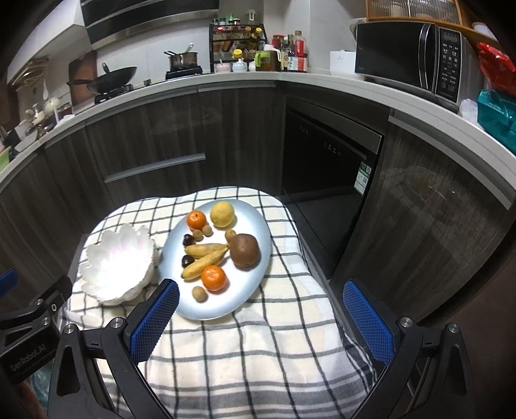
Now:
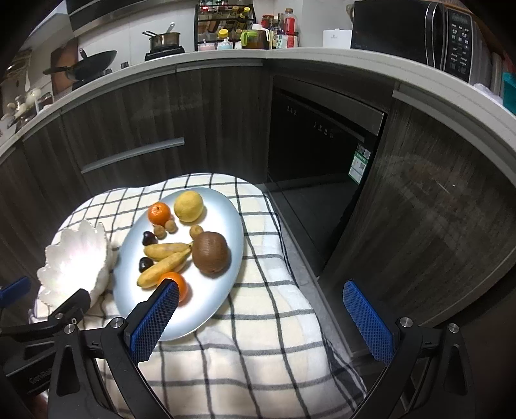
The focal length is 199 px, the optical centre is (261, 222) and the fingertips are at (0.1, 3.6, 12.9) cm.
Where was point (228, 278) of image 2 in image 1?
[259, 270]
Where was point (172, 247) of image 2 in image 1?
[211, 246]
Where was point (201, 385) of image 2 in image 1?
[237, 356]
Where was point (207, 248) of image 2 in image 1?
[244, 246]
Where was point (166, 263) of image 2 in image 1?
[208, 259]
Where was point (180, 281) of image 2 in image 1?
[220, 273]
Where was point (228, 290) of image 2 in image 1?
[259, 280]
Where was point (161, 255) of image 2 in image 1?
[202, 252]
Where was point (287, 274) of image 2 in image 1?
[305, 267]
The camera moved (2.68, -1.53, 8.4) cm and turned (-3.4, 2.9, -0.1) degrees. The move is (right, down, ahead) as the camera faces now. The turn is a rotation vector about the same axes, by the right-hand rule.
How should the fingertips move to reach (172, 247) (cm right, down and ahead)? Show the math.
Same point in image 1: (211, 246)
Lens distortion: too large to triangulate
Depth ≈ 30.1 cm
Right of the camera ≈ -14.6 cm
Down from the camera ≈ 4.1 cm
Offset = (right, down, depth) − fingertips = (-14.6, 4.1, 30.1) − (0.1, 3.6, 12.9) = (-14.7, 0.5, 17.2) cm
Between the fingers? no
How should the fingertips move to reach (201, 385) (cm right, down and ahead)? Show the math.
Same point in image 1: (237, 356)
Lens distortion: too large to triangulate
Depth ≈ 18.1 cm
Right of the camera ≈ -7.7 cm
Down from the camera ≈ 20.9 cm
Offset = (right, down, depth) − fingertips = (-7.7, 20.9, 18.1) − (0.1, 3.6, 12.9) = (-7.8, 17.3, 5.2) cm
Between the fingers? no
